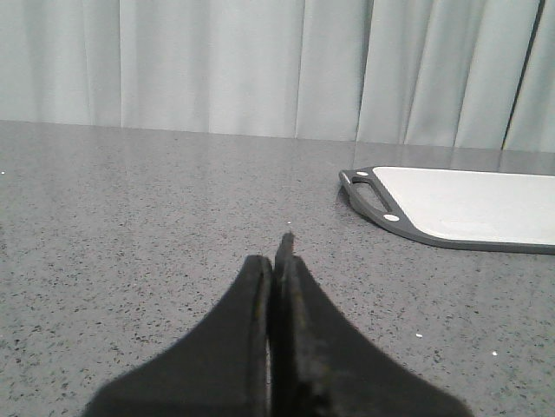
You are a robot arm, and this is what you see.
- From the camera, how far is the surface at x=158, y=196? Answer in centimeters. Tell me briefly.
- The distance from the camera to the surface at x=158, y=196 is 47.1cm.
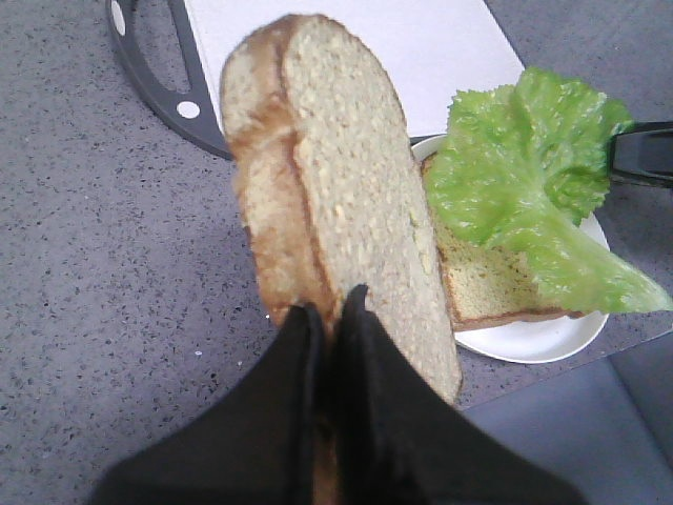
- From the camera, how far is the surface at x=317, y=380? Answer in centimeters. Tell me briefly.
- The distance from the camera to the surface at x=317, y=380 is 10.0cm.
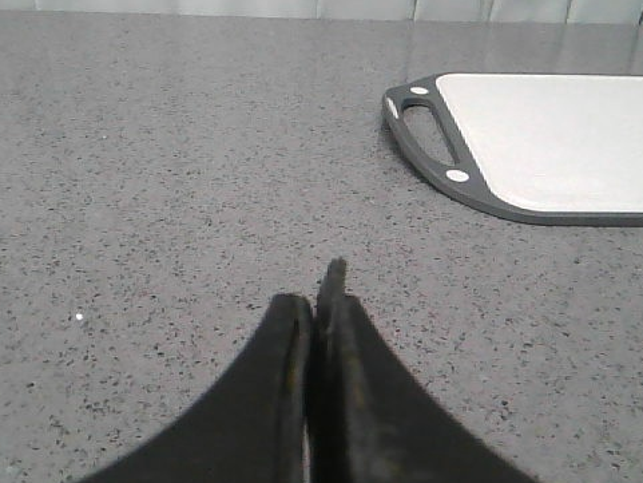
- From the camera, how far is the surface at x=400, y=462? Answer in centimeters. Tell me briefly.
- The distance from the camera to the surface at x=400, y=462 is 6.9cm.
